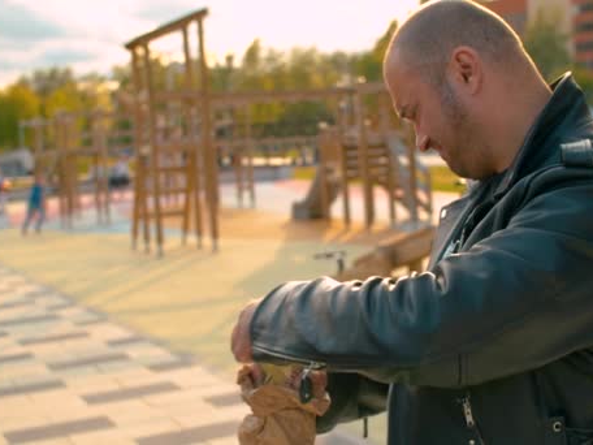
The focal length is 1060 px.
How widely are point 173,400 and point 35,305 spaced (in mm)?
5030

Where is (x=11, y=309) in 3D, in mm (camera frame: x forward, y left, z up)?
(10781, 2881, -873)

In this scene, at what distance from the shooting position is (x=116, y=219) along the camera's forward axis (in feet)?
77.1

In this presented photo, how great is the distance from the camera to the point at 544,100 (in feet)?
5.71

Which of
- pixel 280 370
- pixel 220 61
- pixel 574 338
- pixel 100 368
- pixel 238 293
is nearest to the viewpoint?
pixel 574 338

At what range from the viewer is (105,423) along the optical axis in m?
5.83

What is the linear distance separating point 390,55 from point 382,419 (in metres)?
4.04

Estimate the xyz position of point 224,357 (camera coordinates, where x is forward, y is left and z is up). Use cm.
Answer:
(766, 52, -97)

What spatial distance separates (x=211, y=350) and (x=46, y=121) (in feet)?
59.0

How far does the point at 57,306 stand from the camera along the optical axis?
35.3 feet

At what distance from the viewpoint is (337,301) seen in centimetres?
156

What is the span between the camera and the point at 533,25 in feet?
23.3

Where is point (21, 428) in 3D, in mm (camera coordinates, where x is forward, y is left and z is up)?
(5853, 1507, -1130)

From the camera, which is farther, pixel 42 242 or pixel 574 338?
pixel 42 242

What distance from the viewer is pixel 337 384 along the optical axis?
2.02m

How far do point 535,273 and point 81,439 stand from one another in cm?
445

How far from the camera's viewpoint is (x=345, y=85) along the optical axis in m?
18.6

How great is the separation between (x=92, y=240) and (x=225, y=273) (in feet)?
21.5

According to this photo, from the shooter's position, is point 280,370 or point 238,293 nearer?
point 280,370

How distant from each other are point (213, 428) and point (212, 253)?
9.69 metres

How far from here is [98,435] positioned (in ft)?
18.4

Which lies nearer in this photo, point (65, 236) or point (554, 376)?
point (554, 376)

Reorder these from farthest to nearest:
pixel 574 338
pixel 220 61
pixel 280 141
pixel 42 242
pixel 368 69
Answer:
pixel 368 69 → pixel 220 61 → pixel 280 141 → pixel 42 242 → pixel 574 338
